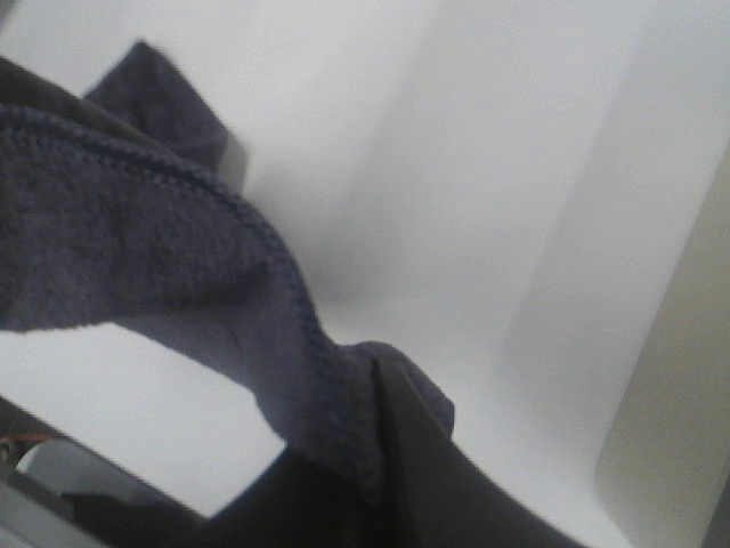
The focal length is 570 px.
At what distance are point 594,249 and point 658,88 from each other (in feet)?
0.46

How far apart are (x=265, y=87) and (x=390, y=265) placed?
0.18 meters

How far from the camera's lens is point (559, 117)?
45.8 cm

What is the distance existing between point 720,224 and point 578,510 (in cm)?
23.2

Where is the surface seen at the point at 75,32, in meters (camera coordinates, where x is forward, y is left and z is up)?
(0.505, 0.253, 0.194)

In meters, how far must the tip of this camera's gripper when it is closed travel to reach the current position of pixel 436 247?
0.34

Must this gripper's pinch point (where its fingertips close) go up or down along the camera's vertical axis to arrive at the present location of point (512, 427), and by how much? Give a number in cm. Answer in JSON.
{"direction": "down", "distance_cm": 9.8}

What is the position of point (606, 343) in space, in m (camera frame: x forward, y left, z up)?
(0.432, -0.181, -0.067)

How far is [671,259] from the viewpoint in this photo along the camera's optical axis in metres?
0.44

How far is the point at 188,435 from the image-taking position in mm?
448

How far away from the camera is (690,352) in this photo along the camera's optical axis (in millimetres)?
387

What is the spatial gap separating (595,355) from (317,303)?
21.6 centimetres

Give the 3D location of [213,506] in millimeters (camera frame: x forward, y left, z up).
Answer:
(438, 115, -192)

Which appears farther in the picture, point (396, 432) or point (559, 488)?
point (559, 488)

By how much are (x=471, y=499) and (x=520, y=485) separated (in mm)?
393

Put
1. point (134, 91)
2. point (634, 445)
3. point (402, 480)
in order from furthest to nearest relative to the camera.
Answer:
point (134, 91) > point (634, 445) > point (402, 480)

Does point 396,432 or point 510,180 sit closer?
point 396,432

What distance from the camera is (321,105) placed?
1.564 ft

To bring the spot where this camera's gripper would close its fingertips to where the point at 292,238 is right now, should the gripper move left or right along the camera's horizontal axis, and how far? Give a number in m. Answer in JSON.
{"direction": "left", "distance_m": 0.059}

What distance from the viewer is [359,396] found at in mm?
99

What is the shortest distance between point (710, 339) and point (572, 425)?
4.42 inches

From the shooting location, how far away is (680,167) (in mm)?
445

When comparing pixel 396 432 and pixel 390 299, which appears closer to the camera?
pixel 396 432

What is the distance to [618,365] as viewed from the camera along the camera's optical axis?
1.409 ft

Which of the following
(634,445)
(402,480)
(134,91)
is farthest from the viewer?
(134,91)

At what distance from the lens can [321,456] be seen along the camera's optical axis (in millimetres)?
81

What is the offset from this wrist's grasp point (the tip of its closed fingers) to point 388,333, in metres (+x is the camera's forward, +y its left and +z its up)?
(0.326, -0.018, -0.031)
